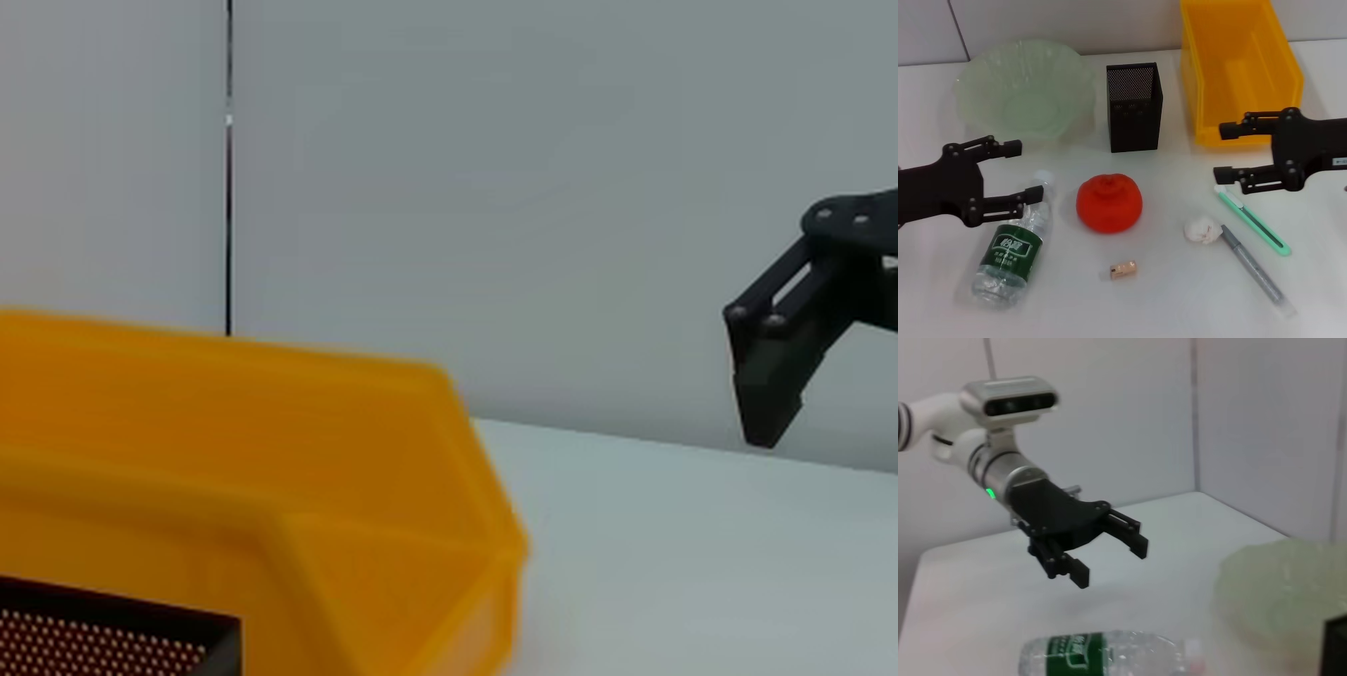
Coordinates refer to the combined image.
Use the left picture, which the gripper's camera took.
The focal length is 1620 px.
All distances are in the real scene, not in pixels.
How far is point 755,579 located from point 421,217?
11.39 inches

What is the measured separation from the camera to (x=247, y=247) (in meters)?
0.920

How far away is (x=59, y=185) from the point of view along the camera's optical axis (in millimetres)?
740

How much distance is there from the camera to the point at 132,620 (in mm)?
399

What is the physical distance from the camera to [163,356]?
1.939 feet

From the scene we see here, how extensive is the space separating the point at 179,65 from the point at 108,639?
1.620 feet

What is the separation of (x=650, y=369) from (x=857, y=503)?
0.135 m

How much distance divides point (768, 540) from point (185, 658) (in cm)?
40.6

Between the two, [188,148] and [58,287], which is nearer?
[58,287]

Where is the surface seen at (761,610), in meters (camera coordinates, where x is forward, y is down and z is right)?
(0.676, 0.110, 0.126)

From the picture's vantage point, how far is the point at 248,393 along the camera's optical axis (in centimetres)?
58.2

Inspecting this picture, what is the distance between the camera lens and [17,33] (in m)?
0.687

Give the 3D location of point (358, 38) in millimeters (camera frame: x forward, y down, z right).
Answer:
(875, -162, -49)

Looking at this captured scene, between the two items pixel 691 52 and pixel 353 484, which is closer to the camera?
pixel 353 484

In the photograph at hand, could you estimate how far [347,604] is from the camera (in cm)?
58.2

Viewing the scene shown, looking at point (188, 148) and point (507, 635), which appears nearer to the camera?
point (507, 635)

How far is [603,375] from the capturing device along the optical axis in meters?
0.890
